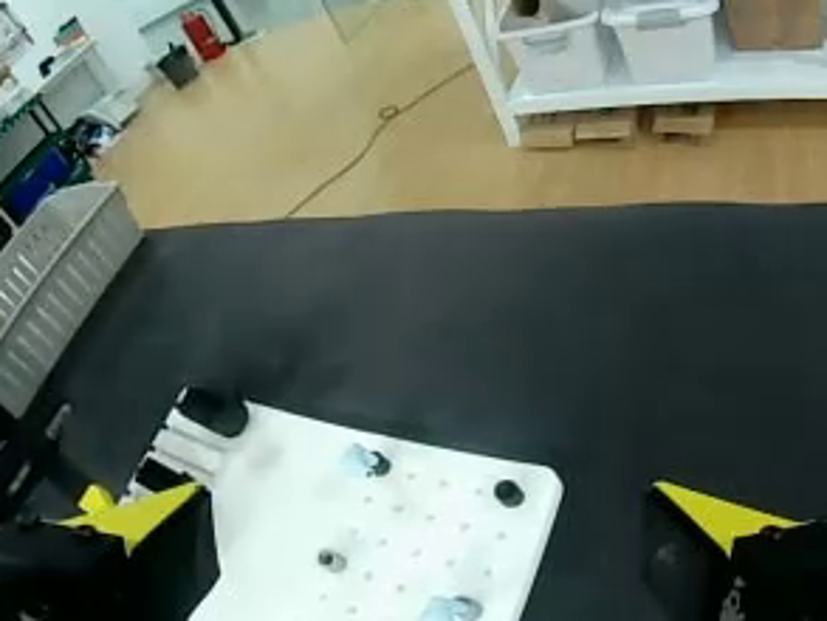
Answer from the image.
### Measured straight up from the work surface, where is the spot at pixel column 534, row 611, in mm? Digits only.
0

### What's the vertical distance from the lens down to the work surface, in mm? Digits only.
268

